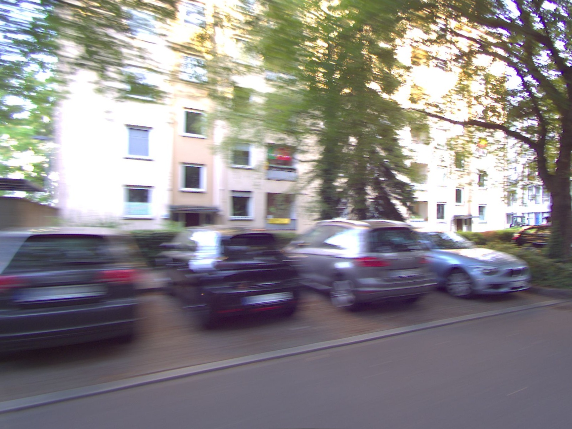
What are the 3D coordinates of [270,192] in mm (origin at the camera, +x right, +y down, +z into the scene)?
(-939, -1315, 21926)

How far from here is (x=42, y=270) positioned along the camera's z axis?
3770 millimetres

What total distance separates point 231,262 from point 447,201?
86.1 feet

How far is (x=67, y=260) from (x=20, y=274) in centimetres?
40

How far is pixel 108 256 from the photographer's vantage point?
170 inches

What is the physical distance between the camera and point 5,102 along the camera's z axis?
27.1ft

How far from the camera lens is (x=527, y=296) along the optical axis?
7136 millimetres

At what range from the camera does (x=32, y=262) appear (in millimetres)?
3836

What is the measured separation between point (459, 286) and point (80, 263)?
6.74 meters

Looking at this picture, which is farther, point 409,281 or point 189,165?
point 189,165

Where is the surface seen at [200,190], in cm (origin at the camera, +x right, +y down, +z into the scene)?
(-452, -121, 1916)

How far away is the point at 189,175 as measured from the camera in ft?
72.8

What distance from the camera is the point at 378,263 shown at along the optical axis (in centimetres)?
580

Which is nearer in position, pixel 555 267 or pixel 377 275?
pixel 377 275

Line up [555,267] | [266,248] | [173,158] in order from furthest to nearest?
[173,158], [555,267], [266,248]

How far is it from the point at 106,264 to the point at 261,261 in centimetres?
190

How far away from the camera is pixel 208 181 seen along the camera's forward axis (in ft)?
63.4

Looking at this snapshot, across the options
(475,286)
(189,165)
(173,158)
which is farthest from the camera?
(189,165)

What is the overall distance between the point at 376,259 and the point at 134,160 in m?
14.9

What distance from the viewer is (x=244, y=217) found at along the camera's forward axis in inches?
783

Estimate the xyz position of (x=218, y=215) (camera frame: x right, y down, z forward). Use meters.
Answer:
(-3.58, 0.03, 19.26)

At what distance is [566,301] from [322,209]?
8969 millimetres

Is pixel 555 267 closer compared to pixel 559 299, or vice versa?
pixel 559 299
